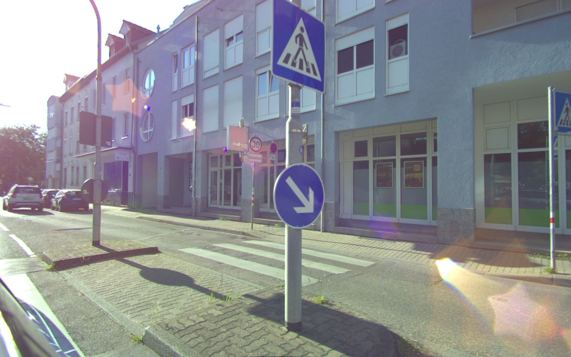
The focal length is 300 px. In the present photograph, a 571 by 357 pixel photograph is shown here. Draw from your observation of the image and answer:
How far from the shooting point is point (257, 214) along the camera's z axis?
12.7m

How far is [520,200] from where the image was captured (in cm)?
821

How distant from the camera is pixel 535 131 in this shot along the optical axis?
808cm

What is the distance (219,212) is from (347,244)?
8885 millimetres

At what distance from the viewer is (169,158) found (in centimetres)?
1752

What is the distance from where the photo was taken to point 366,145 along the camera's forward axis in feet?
30.6

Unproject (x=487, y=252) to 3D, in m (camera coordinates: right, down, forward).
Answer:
(5.53, 1.95, 7.96)

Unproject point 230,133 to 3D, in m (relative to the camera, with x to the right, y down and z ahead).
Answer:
(-2.40, -2.03, 13.98)

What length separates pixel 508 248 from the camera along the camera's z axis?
8.33 m

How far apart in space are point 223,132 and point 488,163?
416 inches

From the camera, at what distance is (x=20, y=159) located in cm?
7196

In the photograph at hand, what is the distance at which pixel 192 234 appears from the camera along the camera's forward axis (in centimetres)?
1514

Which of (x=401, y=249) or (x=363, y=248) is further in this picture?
(x=363, y=248)

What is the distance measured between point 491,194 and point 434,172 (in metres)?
1.61

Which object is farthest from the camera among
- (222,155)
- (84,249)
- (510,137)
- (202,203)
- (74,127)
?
(74,127)

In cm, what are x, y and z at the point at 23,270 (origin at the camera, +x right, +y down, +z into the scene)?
(-696, 244, 802)

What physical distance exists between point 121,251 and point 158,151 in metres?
8.91

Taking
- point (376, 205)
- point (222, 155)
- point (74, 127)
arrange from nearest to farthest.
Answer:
point (376, 205), point (222, 155), point (74, 127)

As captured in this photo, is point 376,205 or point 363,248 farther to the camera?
point 376,205

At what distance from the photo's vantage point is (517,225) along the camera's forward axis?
823 cm

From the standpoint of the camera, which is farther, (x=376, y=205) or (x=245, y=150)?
(x=245, y=150)

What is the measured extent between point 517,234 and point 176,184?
21.1 metres

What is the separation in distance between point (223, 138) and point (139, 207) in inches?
406
